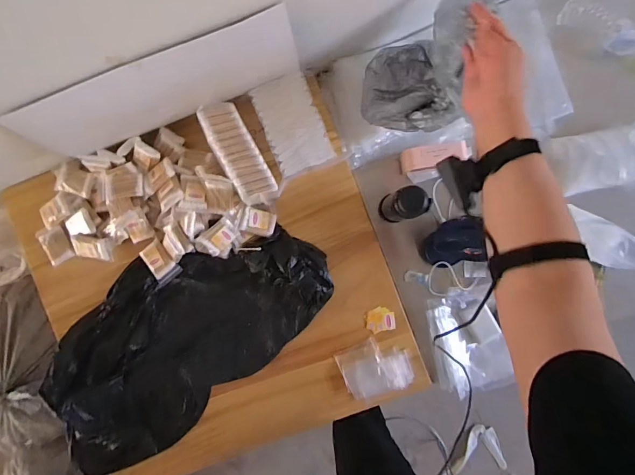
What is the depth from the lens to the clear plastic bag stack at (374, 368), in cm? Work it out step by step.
Opposite edges: (344, 381), (410, 353)
Real span across the line of sight: about 16.1 cm
Apparent span = sqrt((410 - 344)^2 + (381 - 353)^2) = 72 px
Focal length: about 390 px
Depth = focal length * real span / apparent span = 390 * 16.1 / 72 = 87.2 cm
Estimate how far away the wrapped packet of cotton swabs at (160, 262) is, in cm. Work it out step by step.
Opposite edges: (145, 247), (172, 279)
Real span across the line of sight: about 9.4 cm
Apparent span = sqrt((172 - 145)^2 + (279 - 247)^2) = 42 px
Depth = focal length * real span / apparent span = 390 * 9.4 / 42 = 87.3 cm
